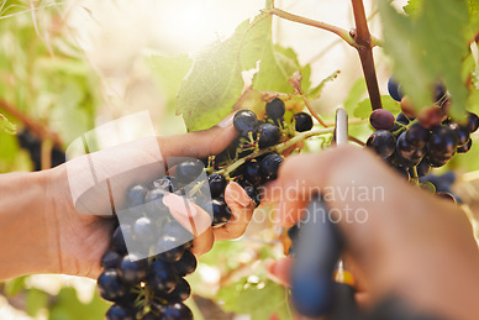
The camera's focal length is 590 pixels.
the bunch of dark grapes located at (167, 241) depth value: 15.5 inches
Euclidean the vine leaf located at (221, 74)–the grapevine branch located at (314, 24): 3.1 inches
